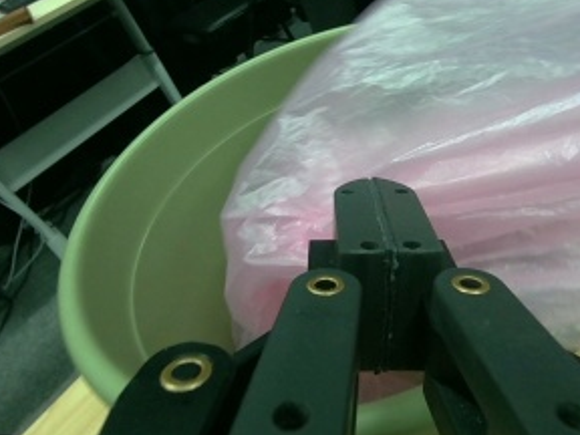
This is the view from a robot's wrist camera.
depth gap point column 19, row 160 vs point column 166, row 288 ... 4.9 ft
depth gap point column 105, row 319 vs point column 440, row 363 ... 0.3 ft
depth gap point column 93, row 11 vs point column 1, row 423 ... 1.7 ft
